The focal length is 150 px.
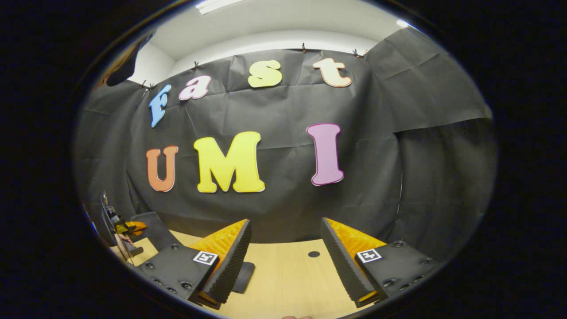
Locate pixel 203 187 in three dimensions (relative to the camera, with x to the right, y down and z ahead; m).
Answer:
(-0.387, 0.131, 0.599)

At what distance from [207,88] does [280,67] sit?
1.454ft

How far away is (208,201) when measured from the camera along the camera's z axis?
59.7 cm

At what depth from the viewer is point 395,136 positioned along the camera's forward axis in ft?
1.918

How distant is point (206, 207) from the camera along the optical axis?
23.55 inches

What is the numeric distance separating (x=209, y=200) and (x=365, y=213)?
2.619 feet

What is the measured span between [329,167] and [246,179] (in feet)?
1.198

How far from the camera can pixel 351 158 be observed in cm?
62.4

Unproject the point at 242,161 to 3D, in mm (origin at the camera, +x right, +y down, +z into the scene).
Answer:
(-185, -9, 602)

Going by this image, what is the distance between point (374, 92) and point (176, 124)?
3.752 feet

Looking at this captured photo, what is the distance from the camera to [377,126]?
0.609m

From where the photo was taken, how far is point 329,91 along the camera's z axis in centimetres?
62.9

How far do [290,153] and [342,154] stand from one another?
23.8cm

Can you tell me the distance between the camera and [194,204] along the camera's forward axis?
1.964 ft

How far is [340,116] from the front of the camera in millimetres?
615

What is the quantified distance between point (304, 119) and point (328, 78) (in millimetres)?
342

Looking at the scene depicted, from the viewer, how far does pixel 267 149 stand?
0.607m

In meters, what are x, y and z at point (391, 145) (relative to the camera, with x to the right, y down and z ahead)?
(0.569, -0.106, 0.593)
